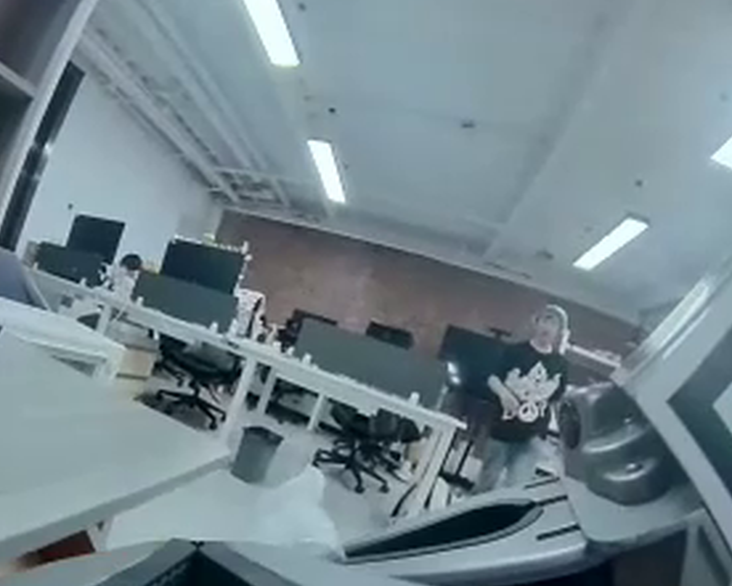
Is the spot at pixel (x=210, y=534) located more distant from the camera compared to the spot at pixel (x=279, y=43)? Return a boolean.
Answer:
false
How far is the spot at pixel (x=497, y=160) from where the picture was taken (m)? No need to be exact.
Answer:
Along the camera's viewing axis, the spot at pixel (x=497, y=160) is 3.6 metres out.
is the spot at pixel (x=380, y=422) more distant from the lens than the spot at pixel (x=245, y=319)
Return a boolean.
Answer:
true
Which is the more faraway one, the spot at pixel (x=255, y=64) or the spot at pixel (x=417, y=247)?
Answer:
Between the spot at pixel (x=255, y=64) and the spot at pixel (x=417, y=247), the object deeper in the scene is the spot at pixel (x=417, y=247).
